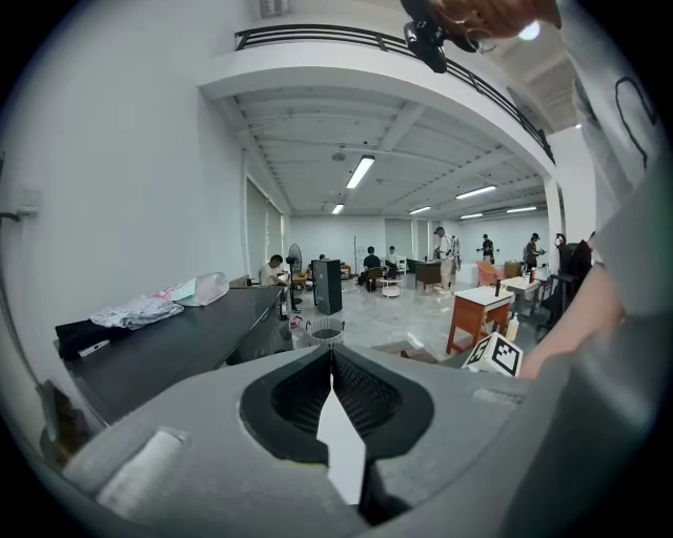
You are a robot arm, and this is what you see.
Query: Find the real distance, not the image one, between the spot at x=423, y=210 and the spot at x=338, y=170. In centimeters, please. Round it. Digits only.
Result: 343
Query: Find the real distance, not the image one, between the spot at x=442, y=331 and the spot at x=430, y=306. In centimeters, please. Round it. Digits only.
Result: 103
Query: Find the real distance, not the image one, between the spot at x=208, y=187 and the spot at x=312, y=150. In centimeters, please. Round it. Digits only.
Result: 182
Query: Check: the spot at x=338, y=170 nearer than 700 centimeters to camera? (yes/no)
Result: Yes.
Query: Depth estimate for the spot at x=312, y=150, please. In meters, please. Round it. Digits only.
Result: 2.24
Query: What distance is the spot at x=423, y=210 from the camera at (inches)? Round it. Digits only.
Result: 187
